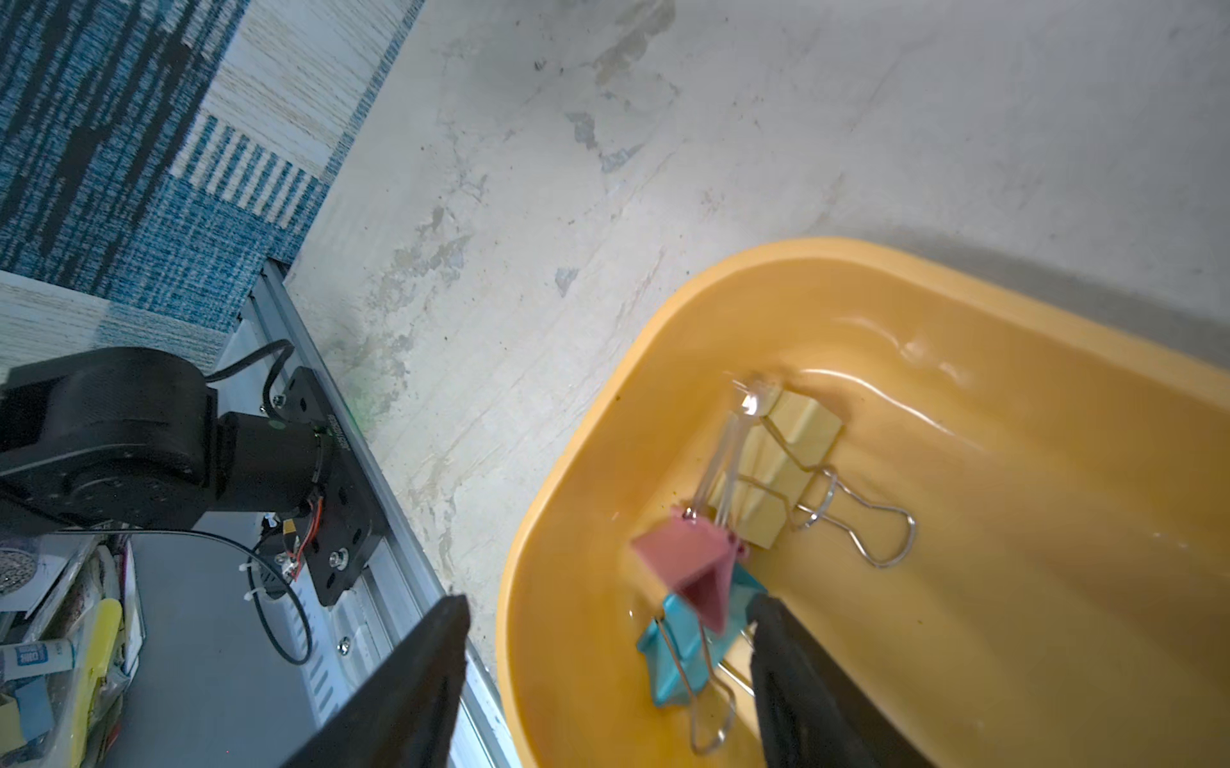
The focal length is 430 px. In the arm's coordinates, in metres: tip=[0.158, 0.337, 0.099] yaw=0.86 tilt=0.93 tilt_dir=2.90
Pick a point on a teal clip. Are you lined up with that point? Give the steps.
Teal clip: at (665, 671)
Where the gripper would land if lowered straight down: (701, 600)
Gap right in the picture: about -0.019 m
Gap up in the picture: about -0.023 m
Picture right, in the arm's axes = (cos(yaw), sin(yaw)) = (cos(0.86), sin(0.86)) = (0.652, 0.758)
Picture up, in the arm's axes = (-sin(yaw), cos(yaw)) = (-0.758, 0.652)
Move = gap right * picture right + gap up * picture up = -0.019 * (0.652, 0.758) + (-0.023) * (-0.758, 0.652) = (0.005, -0.029) m
Goal = tip + move = (0.158, 0.337) + (0.005, -0.029) = (0.163, 0.308) m
Distance to move = sqrt(0.005^2 + (-0.029)^2) = 0.029 m
Lined up (within 0.02 m)? 0.029 >= 0.02, so no
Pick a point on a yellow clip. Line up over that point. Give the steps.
Yellow clip: at (795, 452)
Where the gripper would land if lowered straight down: (701, 600)
Gap right in the picture: about 0.032 m
Gap up in the picture: about 0.045 m
Picture right, in the arm's axes = (cos(yaw), sin(yaw)) = (cos(0.86), sin(0.86)) = (0.652, 0.758)
Picture up, in the arm's axes = (-sin(yaw), cos(yaw)) = (-0.758, 0.652)
Move = gap right * picture right + gap up * picture up = 0.032 * (0.652, 0.758) + 0.045 * (-0.758, 0.652) = (-0.013, 0.054) m
Goal = tip + move = (0.158, 0.337) + (-0.013, 0.054) = (0.145, 0.391) m
Distance to move = sqrt((-0.013)^2 + 0.054^2) = 0.056 m
Already lined up (within 0.02 m)? 0.056 >= 0.02, so no
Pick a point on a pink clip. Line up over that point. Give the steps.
Pink clip: at (686, 555)
Where the gripper would land if lowered straight down: (701, 600)
Gap right in the picture: about -0.004 m
Gap up in the picture: about 0.012 m
Picture right, in the arm's axes = (cos(yaw), sin(yaw)) = (cos(0.86), sin(0.86)) = (0.652, 0.758)
Picture up, in the arm's axes = (-sin(yaw), cos(yaw)) = (-0.758, 0.652)
Move = gap right * picture right + gap up * picture up = -0.004 * (0.652, 0.758) + 0.012 * (-0.758, 0.652) = (-0.012, 0.005) m
Goal = tip + move = (0.158, 0.337) + (-0.012, 0.005) = (0.146, 0.342) m
Distance to move = sqrt((-0.012)^2 + 0.005^2) = 0.013 m
Already lined up (within 0.02 m)? 0.013 < 0.02, so yes
